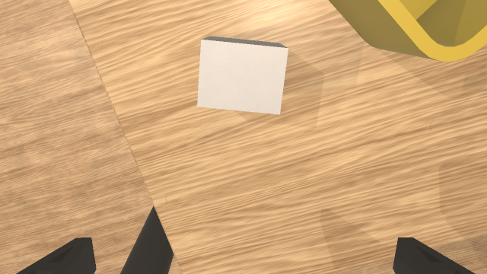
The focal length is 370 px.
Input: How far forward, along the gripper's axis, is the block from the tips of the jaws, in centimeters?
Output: 12.9 centimetres.
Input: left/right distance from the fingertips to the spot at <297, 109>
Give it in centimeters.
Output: 4.3 centimetres to the right.
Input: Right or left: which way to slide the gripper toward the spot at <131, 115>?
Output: Left.
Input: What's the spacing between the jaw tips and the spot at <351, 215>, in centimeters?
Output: 22.5 centimetres.
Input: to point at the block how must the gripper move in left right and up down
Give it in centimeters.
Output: 0.0 centimetres to the left; 3.1 centimetres up.
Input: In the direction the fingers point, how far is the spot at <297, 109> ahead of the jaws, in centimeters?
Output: 18.3 centimetres.
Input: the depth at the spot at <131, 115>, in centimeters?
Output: 28.5 centimetres.
